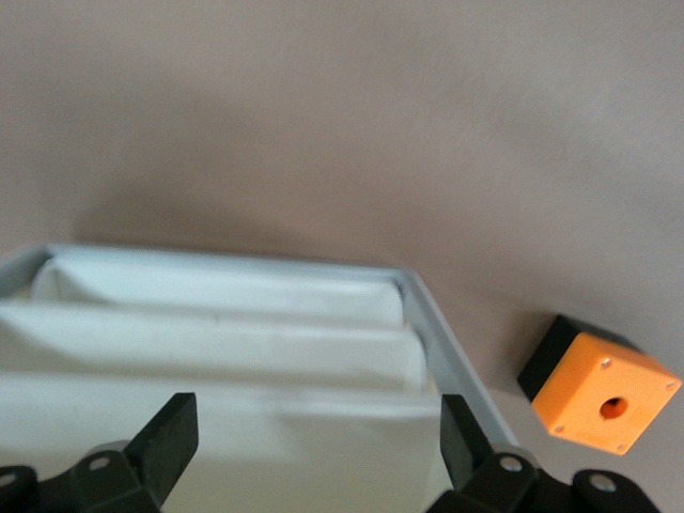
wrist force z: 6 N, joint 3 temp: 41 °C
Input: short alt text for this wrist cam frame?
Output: Gripper over white compartments, block nearby
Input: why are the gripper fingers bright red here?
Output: They aren't red, the gripper fingers are black.
Input: Of the point at <558, 348> and the point at <389, 473>, which one is farther from the camera?
Output: the point at <558, 348>
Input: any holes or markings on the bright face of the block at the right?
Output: Yes, there's a round hole in the middle and small dots near the corners.
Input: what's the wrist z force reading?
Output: 6 N
